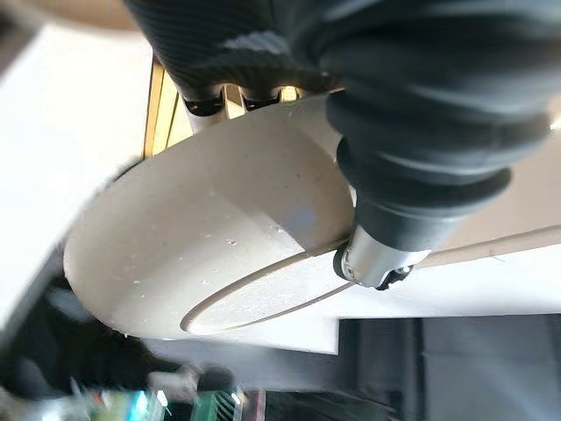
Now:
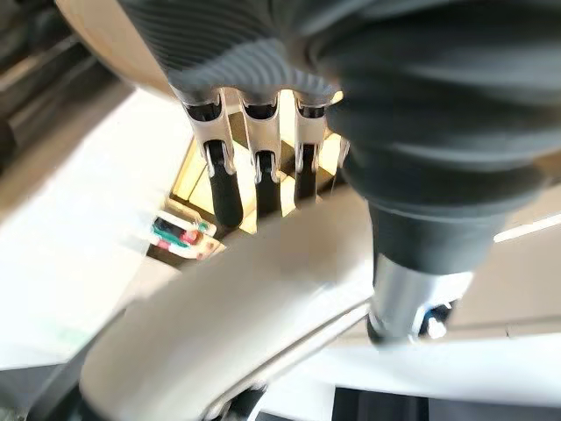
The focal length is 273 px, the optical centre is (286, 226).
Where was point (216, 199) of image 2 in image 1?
moved
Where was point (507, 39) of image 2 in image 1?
on the gripper
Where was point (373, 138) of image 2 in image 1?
on the gripper
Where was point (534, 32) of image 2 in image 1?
on the gripper
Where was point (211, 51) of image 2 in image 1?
on the gripper
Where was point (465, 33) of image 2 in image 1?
on the gripper
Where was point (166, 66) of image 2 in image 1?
on the gripper
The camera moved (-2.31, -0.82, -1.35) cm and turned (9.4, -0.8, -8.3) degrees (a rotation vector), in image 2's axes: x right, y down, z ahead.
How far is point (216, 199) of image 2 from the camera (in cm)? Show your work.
Same point in image 1: it moved, so can't triangulate
Depth ~ 16.0 cm
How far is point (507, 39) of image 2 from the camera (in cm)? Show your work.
Same point in image 1: it moves with the camera, so can't triangulate
Depth ~ 3.9 cm
